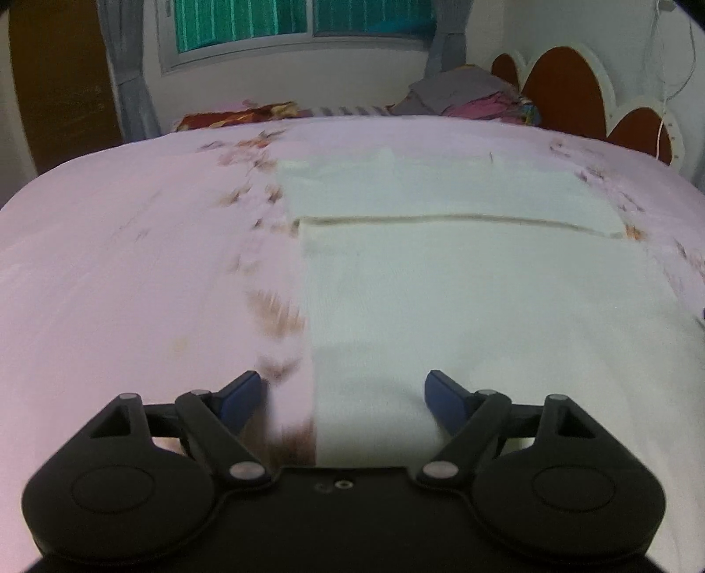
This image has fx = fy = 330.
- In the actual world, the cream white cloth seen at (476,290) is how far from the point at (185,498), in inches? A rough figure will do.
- about 7 inches
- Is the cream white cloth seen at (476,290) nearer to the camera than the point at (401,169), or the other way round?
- the cream white cloth seen at (476,290)
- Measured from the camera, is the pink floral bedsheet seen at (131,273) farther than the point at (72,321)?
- yes
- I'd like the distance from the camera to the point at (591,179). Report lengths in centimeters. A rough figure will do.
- about 40 centimeters
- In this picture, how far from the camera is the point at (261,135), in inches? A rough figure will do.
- about 16 inches
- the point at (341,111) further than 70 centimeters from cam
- yes
